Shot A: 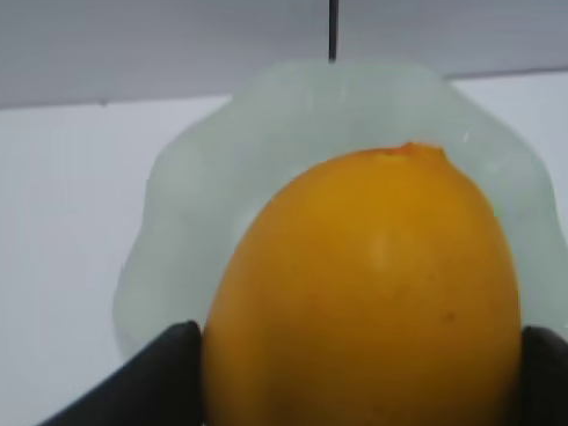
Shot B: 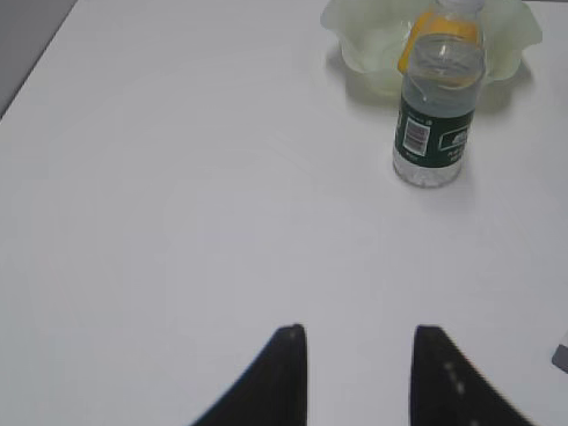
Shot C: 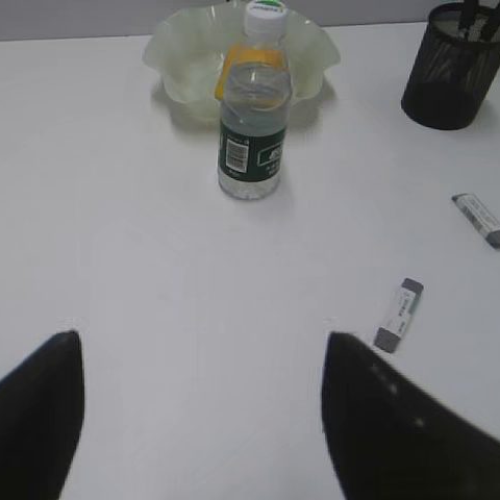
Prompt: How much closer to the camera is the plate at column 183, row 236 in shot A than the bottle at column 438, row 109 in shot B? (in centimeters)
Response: 13.6 cm

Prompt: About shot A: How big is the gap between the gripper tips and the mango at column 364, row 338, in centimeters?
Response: 3.5 cm

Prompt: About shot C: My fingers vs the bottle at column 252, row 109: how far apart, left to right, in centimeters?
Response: right by 4.5 cm

